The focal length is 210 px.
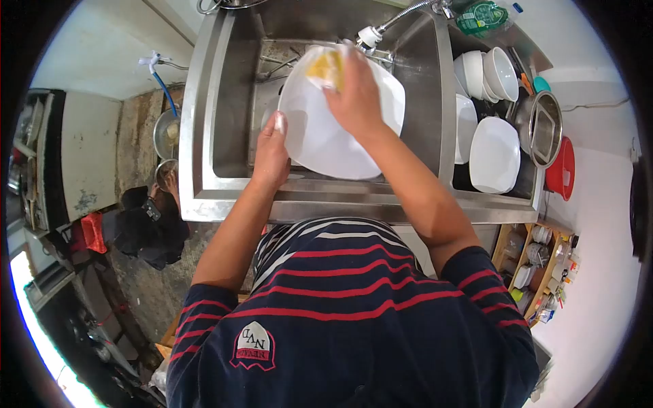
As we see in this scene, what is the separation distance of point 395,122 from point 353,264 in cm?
29.0

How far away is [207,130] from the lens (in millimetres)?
352

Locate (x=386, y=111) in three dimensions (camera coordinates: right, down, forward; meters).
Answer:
(0.116, -0.193, 0.373)

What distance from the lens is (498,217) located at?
19.02 inches

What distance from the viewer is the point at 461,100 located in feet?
1.594

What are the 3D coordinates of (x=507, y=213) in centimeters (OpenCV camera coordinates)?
(57.6, 1.6, 48.6)

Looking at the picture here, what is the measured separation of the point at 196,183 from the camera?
35.6 centimetres

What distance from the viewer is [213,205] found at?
1.230 ft

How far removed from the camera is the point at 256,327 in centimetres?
17.2

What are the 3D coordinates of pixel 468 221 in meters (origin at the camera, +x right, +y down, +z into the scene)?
(0.231, 0.020, 0.287)

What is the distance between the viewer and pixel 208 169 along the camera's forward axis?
36.7cm

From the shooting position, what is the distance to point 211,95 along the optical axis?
1.101 ft

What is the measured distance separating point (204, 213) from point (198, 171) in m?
0.086

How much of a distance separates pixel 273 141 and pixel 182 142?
0.703 feet

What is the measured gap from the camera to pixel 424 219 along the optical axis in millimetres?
310

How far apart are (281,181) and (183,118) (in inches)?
9.88

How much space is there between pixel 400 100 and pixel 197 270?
49.8cm
